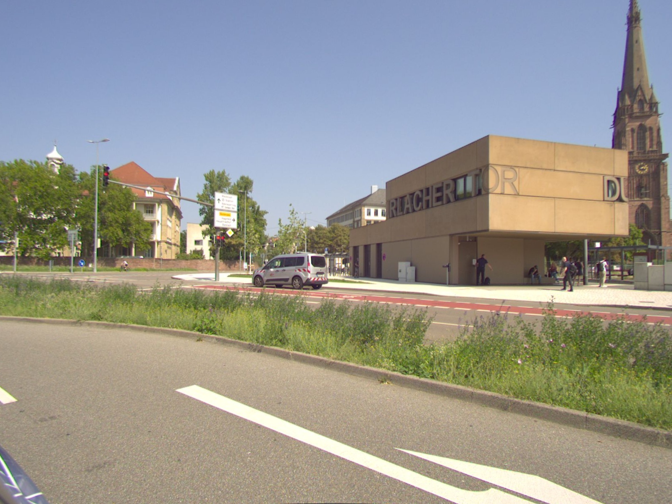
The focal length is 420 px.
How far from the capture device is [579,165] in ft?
74.0

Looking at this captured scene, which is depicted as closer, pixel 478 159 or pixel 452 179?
pixel 478 159

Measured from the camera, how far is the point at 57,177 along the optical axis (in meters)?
74.4

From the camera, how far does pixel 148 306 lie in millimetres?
9039

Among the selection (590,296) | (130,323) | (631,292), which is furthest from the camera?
(631,292)

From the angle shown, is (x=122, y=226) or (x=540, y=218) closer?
(x=540, y=218)

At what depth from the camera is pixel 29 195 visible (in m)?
70.4

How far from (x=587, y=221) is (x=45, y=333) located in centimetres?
2425

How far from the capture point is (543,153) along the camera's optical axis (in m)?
21.8

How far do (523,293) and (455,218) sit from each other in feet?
18.1

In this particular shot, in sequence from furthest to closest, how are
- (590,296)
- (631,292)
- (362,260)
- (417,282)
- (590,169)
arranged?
(362,260) > (417,282) > (590,169) > (631,292) > (590,296)

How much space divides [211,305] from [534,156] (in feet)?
62.5

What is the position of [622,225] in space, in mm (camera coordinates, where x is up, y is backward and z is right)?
(1422, -23251, 15784)

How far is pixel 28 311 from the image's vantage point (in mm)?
10285

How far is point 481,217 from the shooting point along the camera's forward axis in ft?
70.3

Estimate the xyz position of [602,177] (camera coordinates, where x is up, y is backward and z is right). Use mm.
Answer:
(3946, -22965, 14533)

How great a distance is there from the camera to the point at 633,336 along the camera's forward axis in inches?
208

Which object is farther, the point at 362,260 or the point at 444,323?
the point at 362,260

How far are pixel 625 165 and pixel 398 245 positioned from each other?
47.2 feet

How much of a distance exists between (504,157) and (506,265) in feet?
23.0

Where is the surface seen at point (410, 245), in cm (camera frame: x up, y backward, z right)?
(45, -2917, 518)

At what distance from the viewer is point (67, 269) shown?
6149cm

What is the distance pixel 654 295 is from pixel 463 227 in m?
9.16
